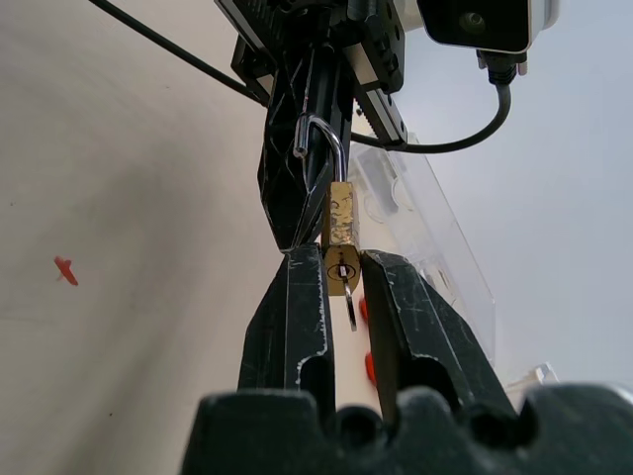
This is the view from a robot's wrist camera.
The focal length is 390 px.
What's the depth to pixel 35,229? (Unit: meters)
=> 0.172m
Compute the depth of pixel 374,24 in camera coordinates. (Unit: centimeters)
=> 12.9cm
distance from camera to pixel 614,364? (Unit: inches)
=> 19.3in
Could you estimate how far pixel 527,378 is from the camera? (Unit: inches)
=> 15.4in
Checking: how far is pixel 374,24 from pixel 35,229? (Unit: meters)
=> 0.165m
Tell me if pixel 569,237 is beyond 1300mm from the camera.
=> nope
